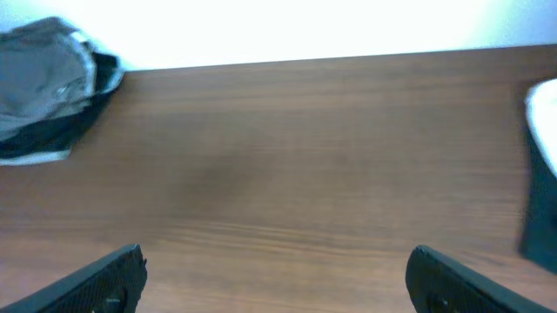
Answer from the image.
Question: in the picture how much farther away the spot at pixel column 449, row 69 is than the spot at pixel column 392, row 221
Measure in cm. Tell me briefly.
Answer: The gap is 14.8cm.

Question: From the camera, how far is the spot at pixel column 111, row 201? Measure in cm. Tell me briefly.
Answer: Somewhere near 50.2cm.

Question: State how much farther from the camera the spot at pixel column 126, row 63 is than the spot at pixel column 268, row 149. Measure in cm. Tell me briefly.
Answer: The spot at pixel column 126, row 63 sits 18.8cm further back.

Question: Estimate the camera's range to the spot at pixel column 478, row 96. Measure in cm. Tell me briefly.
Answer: Looks like 50.7cm.

